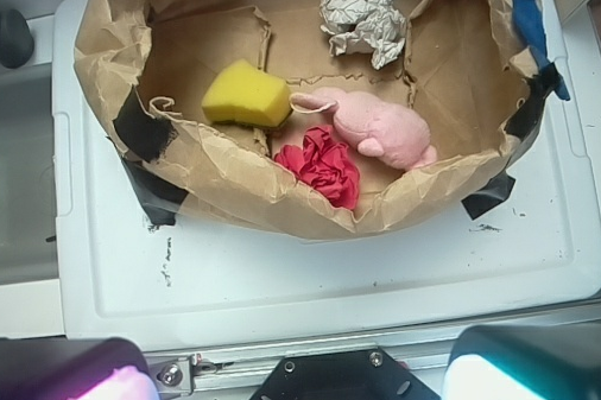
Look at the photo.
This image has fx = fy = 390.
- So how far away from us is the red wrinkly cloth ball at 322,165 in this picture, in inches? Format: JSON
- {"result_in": 10.3}
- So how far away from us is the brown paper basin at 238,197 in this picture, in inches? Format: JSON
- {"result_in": 7.0}
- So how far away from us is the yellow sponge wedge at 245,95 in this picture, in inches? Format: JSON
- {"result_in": 10.1}
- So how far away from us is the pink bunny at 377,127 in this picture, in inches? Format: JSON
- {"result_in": 9.8}
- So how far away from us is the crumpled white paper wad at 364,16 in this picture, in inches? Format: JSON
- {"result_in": 10.2}
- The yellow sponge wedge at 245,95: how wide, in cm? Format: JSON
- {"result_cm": 4.1}
